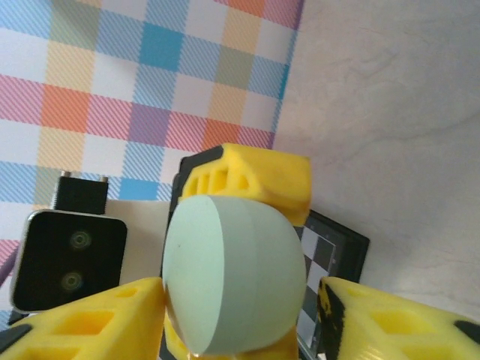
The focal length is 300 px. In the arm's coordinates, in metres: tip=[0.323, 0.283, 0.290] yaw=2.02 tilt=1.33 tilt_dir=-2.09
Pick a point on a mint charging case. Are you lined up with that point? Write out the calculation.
Mint charging case: pixel (232, 274)
Going straight down, the gripper lands at: (241, 292)
Gap right in the image ≈ 0.027 m (measured parallel to the ground, though from here the point appears left of the landing spot)
Gap up in the image ≈ 0.001 m
Image right, in the arm's axes = (cos(yaw), sin(yaw)) = (cos(2.02), sin(2.02)) = (-0.434, 0.901)
Image up, in the arm's axes = (-sin(yaw), cos(yaw)) = (-0.901, -0.434)
Move = gap right · image right + gap up · image up = 0.027 · (-0.434, 0.901) + 0.001 · (-0.901, -0.434) = (-0.013, 0.024) m
Goal = tip + move = (0.323, 0.283) + (-0.013, 0.024) = (0.310, 0.307) m
Distance to move = √((-0.013)² + 0.024²) = 0.027 m
Lined up (within 0.02 m)? 0.027 ≥ 0.02, so no
